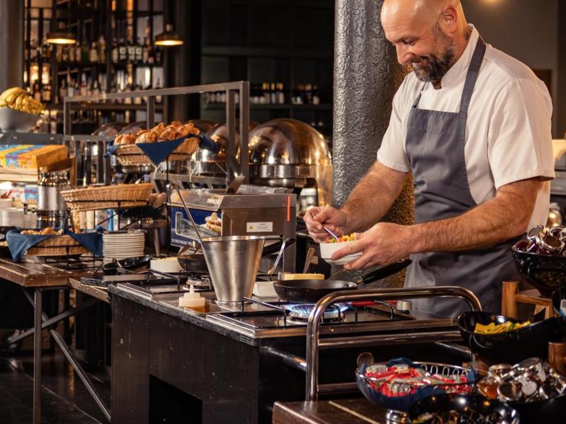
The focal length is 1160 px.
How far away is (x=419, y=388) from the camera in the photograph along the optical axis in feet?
7.10

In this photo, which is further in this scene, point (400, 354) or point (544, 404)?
point (400, 354)

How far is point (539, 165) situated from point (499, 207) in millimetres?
146

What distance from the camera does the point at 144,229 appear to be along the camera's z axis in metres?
4.74

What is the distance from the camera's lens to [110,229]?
4617 mm

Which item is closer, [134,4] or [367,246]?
[367,246]

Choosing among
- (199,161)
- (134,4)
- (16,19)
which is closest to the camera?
(199,161)

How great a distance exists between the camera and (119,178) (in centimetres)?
579

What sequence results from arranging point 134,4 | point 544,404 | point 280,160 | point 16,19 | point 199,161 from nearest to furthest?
point 544,404, point 199,161, point 280,160, point 16,19, point 134,4

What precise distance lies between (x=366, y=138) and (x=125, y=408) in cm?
141

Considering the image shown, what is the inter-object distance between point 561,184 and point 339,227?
4.53 meters

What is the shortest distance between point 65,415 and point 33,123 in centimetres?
230

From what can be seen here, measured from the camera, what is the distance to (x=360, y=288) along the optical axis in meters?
2.53

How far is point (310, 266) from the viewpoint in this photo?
3739 mm

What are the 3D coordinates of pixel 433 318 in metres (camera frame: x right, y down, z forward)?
(0.36, 0.26, 2.83)

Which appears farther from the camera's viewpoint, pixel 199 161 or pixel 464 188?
pixel 199 161

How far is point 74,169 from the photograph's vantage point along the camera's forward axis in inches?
237

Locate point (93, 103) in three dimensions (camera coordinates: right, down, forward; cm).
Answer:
(-231, -132, 1414)

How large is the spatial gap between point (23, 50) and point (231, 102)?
20.5 feet

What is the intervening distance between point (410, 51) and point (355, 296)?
94 centimetres

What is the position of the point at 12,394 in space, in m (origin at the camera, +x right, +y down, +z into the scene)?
(-1.34, 0.90, 5.75)

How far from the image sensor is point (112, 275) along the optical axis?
157 inches

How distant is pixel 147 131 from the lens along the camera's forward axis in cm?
512
